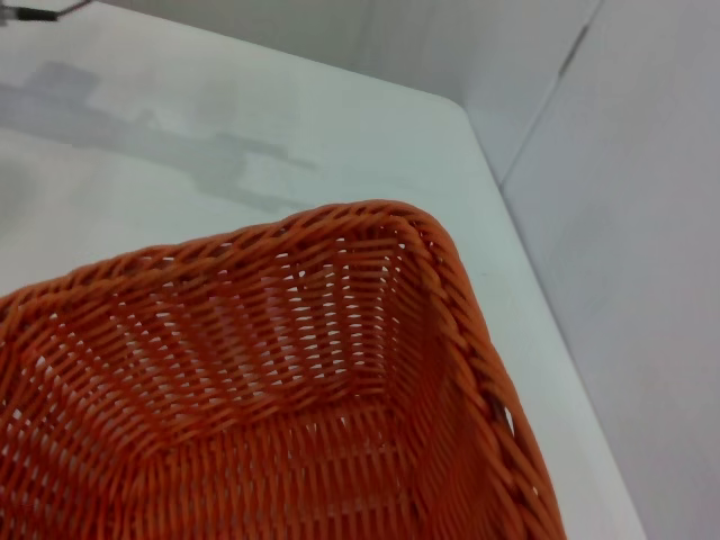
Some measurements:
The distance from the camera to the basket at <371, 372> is 0.360 meters.
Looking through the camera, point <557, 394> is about 0.435 meters away.
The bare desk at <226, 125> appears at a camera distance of 0.572 meters.
